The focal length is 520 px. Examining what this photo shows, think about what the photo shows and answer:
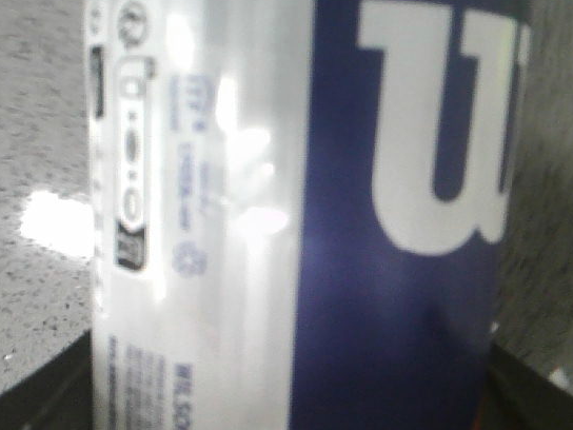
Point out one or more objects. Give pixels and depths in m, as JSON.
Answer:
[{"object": "can", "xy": [302, 223], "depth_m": 0.064}]

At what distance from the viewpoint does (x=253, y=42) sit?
60 millimetres

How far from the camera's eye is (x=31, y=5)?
0.620 feet

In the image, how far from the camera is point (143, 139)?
0.218ft

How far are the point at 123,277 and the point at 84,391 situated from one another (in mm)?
22

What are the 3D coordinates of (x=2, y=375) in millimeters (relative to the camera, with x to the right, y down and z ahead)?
(-113, 64, 208)

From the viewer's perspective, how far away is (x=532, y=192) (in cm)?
18.8

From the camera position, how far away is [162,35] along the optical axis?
0.206ft

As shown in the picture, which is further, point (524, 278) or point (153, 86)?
point (524, 278)

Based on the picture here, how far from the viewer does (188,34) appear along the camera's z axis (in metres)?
0.06

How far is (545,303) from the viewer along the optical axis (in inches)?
7.58

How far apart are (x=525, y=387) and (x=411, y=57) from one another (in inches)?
2.06

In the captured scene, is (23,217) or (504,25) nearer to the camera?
(504,25)

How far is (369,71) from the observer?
6.2cm

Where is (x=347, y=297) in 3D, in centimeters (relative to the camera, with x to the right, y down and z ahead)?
(0.8, 1.0, 6.6)

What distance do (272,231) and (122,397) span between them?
0.03m

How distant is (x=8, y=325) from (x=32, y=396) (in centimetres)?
15.2

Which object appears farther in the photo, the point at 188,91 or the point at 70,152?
the point at 70,152
